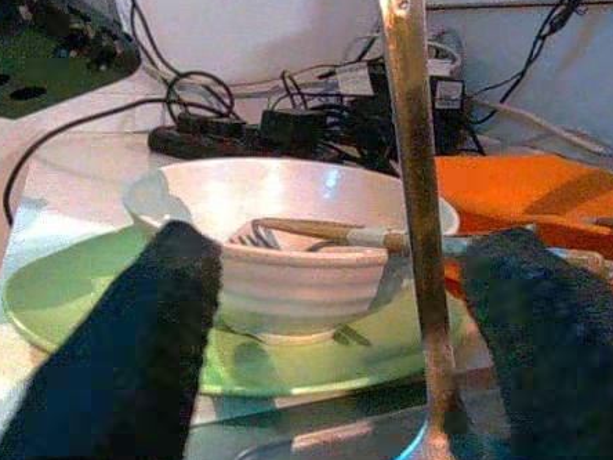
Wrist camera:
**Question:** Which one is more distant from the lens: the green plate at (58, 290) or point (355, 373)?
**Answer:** The green plate at (58, 290).

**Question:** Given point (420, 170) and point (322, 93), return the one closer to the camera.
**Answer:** Point (420, 170).

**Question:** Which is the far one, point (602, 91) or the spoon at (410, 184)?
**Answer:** Point (602, 91).

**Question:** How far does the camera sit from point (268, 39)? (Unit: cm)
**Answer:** Approximately 77.7 cm.

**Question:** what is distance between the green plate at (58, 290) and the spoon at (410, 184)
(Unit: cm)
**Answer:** Approximately 23.6 cm.

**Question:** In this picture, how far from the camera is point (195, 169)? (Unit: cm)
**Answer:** Approximately 32.0 cm.

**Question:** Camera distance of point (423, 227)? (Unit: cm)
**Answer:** Approximately 10.8 cm.

